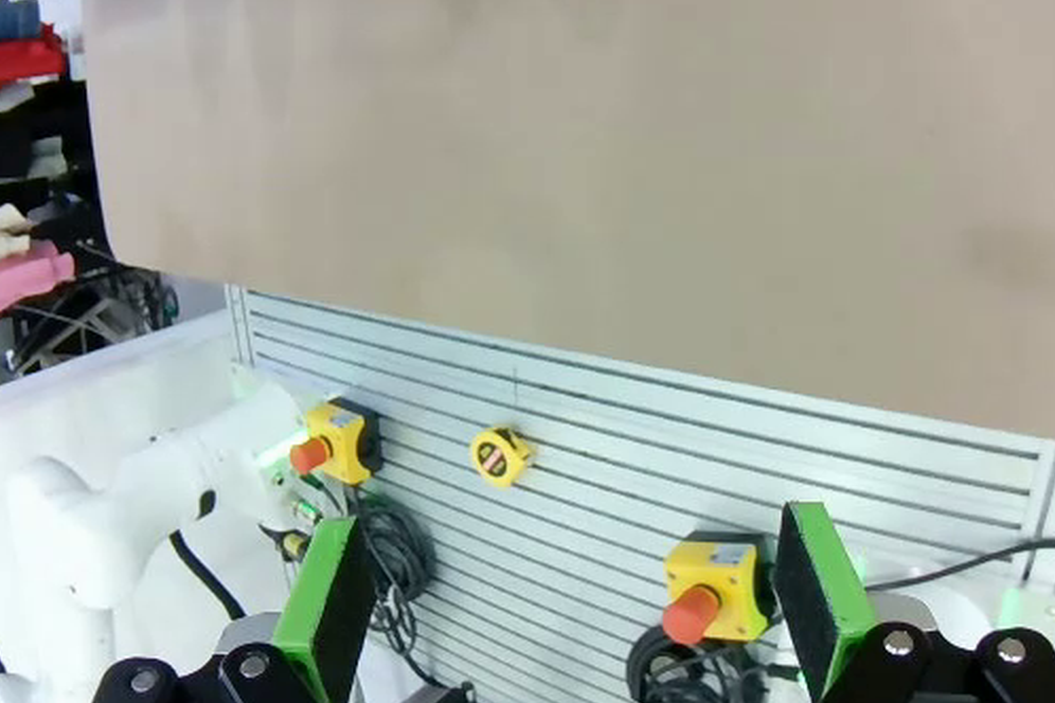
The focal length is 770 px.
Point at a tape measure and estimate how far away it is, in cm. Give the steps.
Location: (503, 452)
Endpoints: (476, 436), (520, 472)
Span in the image = √((520 - 476)² + (472 - 436)²) = 57 px
Real span ≈ 5.9 cm
Depth = focal length · real span / span in the image = 770 · 5.9 / 57 = 79.7 cm
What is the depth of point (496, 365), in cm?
75.6
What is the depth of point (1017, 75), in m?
0.31
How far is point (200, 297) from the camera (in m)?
2.62
